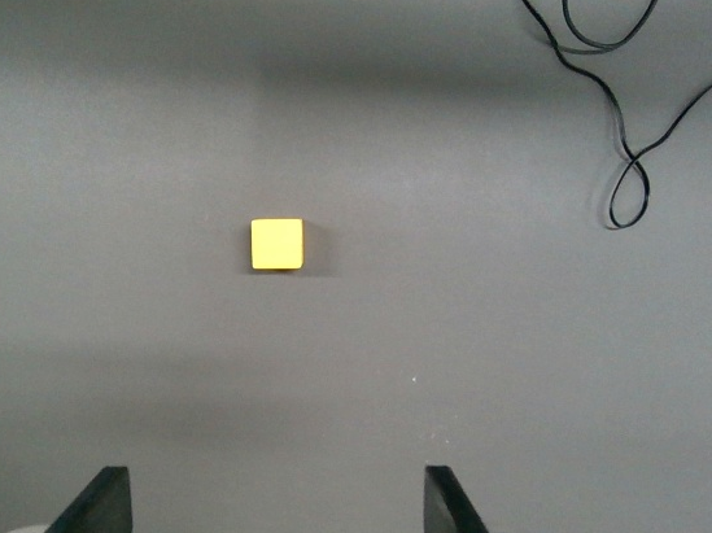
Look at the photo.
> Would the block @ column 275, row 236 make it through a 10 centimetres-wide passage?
Yes
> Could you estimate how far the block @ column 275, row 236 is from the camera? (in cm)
50.7
